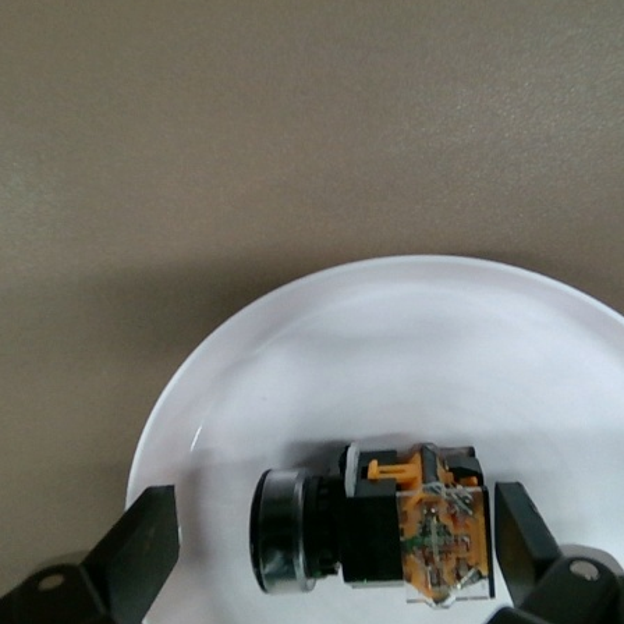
The gap between the jaw tips and the orange switch at (373, 532) is about 2.0 cm.
